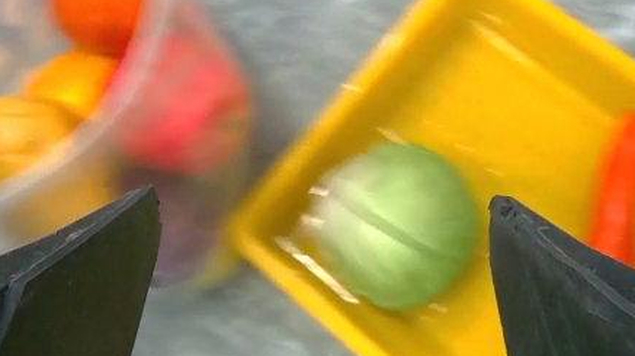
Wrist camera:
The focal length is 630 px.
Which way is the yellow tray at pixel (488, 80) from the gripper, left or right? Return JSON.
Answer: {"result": "right"}
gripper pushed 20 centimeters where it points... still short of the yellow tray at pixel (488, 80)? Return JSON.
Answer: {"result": true}
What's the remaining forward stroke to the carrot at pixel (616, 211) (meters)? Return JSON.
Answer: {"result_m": 0.133}
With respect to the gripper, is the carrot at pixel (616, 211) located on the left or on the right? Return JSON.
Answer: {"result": "right"}
